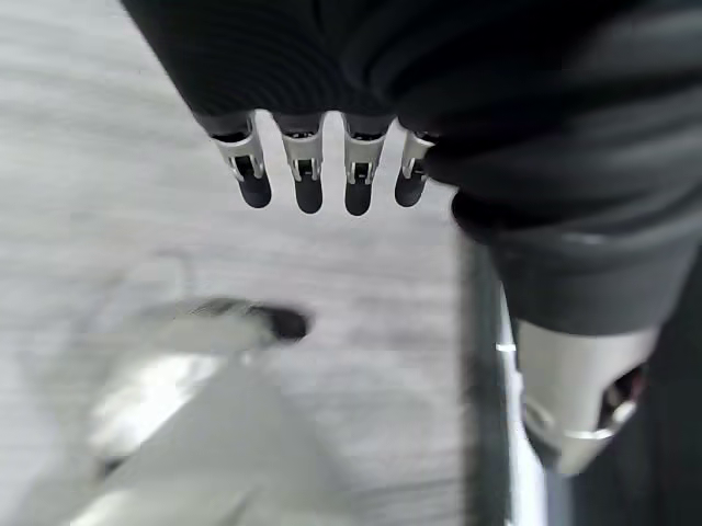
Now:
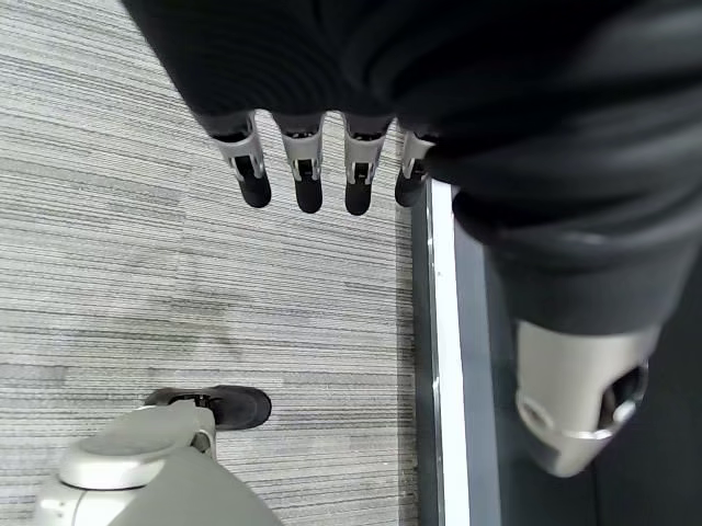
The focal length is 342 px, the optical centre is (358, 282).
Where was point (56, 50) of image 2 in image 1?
out of view
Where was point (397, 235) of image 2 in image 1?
hidden
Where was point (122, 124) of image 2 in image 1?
hidden
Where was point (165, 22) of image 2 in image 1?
on the gripper
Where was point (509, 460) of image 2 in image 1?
hidden
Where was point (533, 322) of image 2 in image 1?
on the gripper
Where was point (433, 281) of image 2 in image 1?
hidden
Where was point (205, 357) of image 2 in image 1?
[280, 272]
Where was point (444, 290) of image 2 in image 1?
hidden
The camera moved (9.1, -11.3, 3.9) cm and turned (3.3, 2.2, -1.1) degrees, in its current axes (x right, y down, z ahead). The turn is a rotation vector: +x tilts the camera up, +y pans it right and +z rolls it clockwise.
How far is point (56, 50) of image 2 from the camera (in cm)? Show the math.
In image 1: out of view, so can't triangulate
Depth by eye ~ 59.1 cm
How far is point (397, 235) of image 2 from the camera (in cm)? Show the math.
In image 1: hidden, so can't triangulate
Depth by eye ~ 78.0 cm
